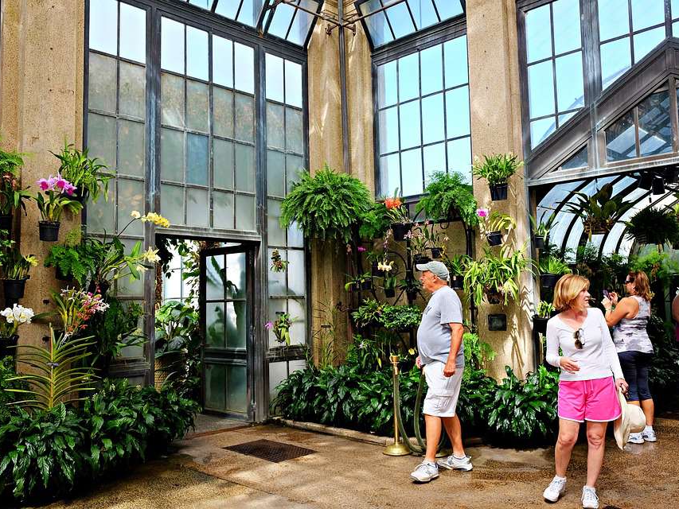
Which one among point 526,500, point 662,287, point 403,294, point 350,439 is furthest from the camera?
point 662,287

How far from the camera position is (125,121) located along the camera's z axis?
587 centimetres

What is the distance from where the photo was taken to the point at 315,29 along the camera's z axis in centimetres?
761

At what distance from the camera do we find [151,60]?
20.0ft

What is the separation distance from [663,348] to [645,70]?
3.75 meters

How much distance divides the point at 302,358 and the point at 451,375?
120 inches

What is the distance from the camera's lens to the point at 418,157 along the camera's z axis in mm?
7201

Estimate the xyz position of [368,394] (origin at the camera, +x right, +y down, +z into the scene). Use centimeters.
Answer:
(29, 142, 597)

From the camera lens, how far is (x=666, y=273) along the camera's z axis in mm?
8871

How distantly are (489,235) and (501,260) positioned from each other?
285 millimetres

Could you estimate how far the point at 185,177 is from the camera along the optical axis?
6.28 metres

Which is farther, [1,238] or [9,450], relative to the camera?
[1,238]

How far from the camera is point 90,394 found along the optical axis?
5238 mm

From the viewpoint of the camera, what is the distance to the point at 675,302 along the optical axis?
609 centimetres

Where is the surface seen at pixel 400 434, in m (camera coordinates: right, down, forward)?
(0.55, 1.60, 5.21)

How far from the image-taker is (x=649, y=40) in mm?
5544

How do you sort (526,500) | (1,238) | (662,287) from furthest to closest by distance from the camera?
(662,287), (1,238), (526,500)

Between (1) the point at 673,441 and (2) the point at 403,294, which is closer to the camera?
(1) the point at 673,441

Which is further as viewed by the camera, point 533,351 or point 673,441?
point 533,351

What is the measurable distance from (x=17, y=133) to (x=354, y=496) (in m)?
4.11

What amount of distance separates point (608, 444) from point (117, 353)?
4378 mm

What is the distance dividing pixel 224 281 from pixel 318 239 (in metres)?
1.24

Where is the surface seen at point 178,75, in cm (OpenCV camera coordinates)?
(-173, -192, 633)
